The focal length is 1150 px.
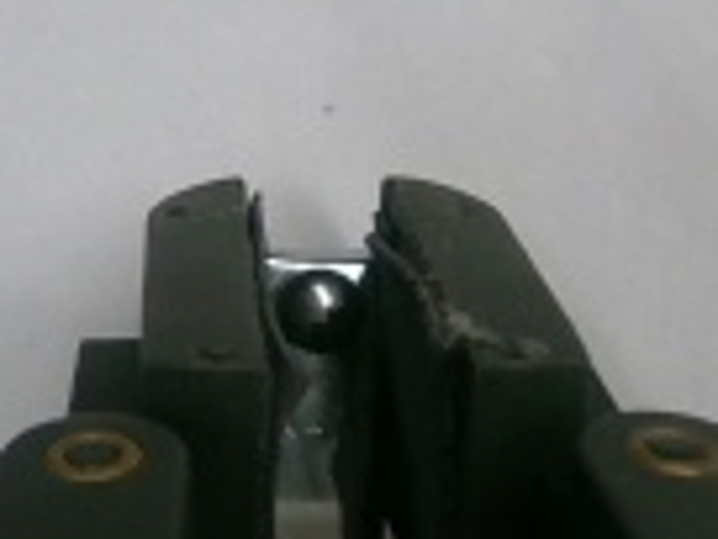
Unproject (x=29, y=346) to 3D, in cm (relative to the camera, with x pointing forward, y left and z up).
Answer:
(10.9, 3.2, -0.8)

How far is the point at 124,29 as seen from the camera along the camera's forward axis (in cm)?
12.4

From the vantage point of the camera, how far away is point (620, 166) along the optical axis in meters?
0.123

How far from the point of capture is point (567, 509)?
77 mm

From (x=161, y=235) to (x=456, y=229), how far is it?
0.025m

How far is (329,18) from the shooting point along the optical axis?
0.127 m

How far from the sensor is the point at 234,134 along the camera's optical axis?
0.120 m

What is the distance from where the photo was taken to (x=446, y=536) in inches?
3.21

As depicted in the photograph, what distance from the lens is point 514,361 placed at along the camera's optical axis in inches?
3.13

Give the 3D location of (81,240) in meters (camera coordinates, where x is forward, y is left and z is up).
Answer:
(0.114, 0.028, 0.003)

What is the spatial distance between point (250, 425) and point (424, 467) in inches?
0.55

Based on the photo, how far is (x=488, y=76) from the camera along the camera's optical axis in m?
0.126

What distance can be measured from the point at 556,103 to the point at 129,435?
68 millimetres

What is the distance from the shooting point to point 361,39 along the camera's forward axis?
0.414 feet

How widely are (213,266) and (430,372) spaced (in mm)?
20

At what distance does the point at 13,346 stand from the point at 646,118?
7.0 centimetres

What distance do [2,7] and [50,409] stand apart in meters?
0.047

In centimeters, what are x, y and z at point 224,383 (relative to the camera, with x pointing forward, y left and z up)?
(7.9, 1.0, -0.8)
